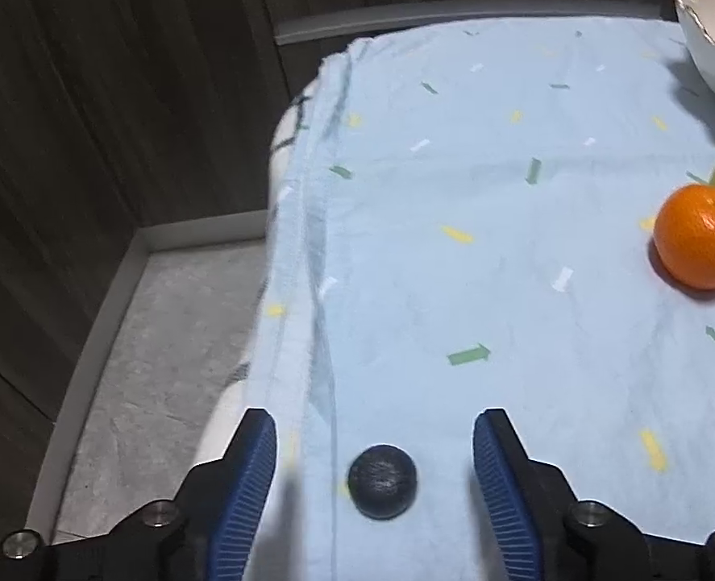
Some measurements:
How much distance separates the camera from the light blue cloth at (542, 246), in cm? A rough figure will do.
20

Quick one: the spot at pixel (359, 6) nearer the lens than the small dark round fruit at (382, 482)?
nope

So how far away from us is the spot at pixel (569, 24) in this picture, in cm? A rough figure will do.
37

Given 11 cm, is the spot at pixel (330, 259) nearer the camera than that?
nope

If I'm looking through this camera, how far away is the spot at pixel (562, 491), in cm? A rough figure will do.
8

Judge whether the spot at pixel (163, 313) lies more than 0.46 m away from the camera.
yep

